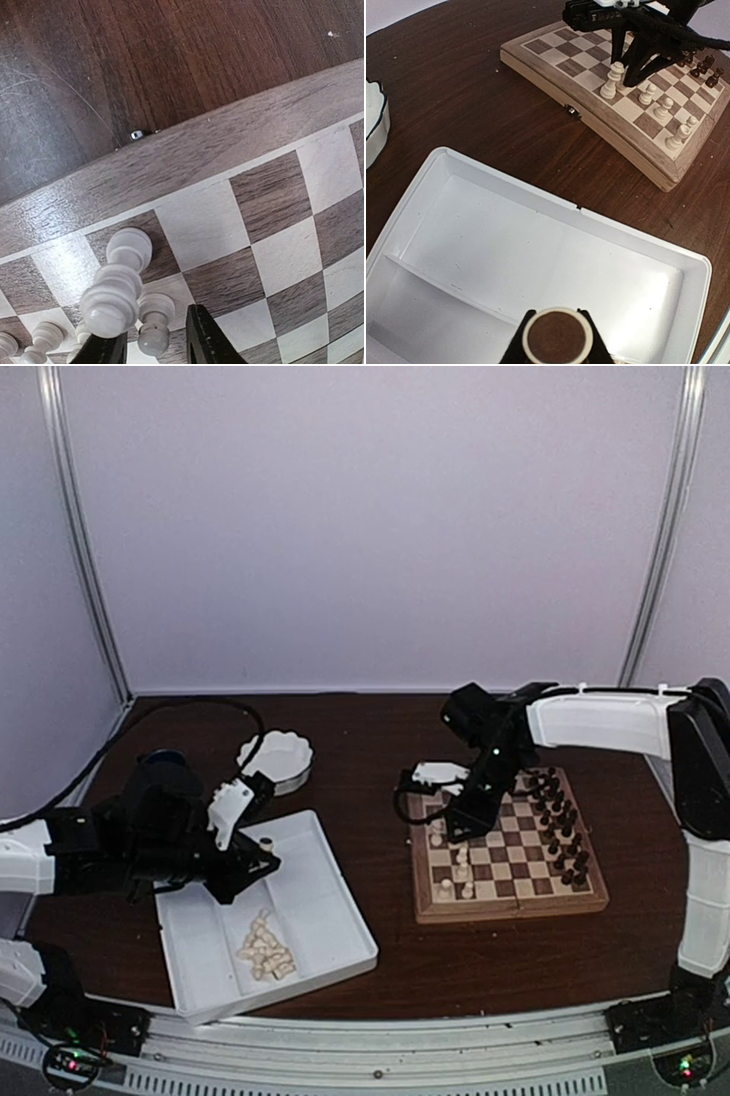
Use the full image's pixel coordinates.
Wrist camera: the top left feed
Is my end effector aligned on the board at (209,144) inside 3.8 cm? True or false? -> False
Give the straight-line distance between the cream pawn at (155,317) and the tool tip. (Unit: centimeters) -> 0.4
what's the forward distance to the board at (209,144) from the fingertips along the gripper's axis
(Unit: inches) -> 1.1
